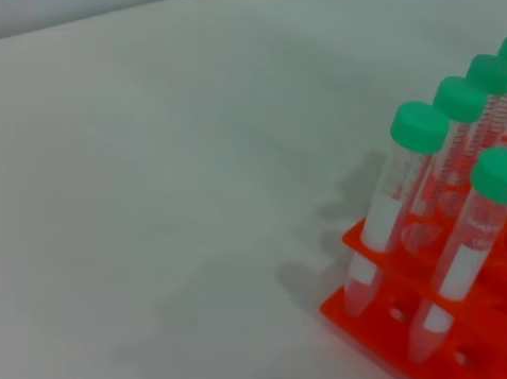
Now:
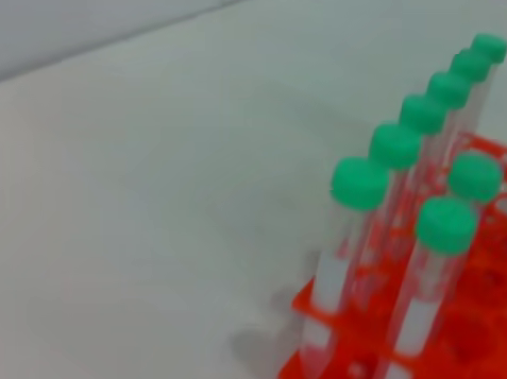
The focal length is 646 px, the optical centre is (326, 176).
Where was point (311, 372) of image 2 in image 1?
[354, 307]
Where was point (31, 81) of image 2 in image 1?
[115, 16]
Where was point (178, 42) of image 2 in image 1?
out of view
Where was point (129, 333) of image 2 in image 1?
[187, 253]
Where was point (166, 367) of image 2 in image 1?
[218, 287]
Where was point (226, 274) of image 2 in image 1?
[281, 213]
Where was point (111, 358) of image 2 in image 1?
[169, 272]
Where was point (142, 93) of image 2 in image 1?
[217, 39]
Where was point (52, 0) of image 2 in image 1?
out of view
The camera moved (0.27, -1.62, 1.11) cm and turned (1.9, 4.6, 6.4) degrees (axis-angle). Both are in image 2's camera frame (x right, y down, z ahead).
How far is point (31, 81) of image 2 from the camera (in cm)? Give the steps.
Same point in image 1: (115, 16)
Lens distortion: small
Corrected for the turn = (115, 16) rotated by (-1.9, -4.6, -6.4) degrees = (42, 62)
Shift in y = 62 - 81 = -19 px
Pixels from centre = 62 - 176 = -114 px
Depth = (focal length * move down - pixels from centre * move ahead) / shift = (646 * (-1.62) - (-114) * 1.11) / (-19) = (-1046.52 - (-126.54)) / (-19) = -919.98 / (-19) = 48.4 cm
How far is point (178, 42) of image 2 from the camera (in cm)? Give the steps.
Same point in image 1: out of view, so can't triangulate
Depth ≈ 57.9 cm
